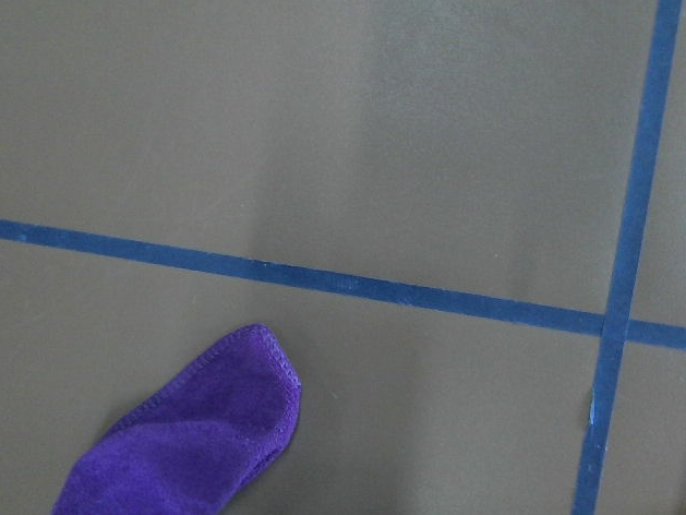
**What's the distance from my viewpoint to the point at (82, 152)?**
around 25.2 cm

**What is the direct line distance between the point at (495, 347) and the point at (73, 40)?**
around 25.3 cm

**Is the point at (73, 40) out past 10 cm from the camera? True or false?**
true

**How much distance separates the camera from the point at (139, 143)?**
around 24.8 cm

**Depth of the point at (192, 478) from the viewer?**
around 22.8 cm

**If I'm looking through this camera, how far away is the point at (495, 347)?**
around 22.7 cm

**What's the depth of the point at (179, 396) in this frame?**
around 24.6 cm

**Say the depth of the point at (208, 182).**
around 24.4 cm

